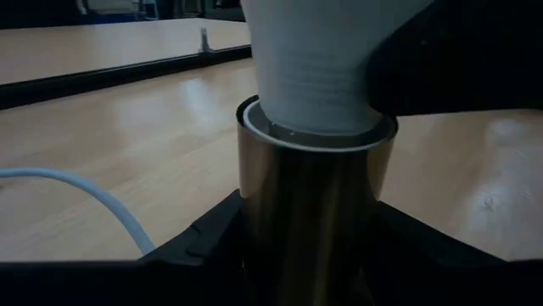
Query: Locate the dark shiny socket cylinder with one point.
Result: (314, 204)
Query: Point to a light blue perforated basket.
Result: I can't tell, because I don't see any light blue perforated basket.
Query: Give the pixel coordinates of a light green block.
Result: I don't see any light green block in this image.
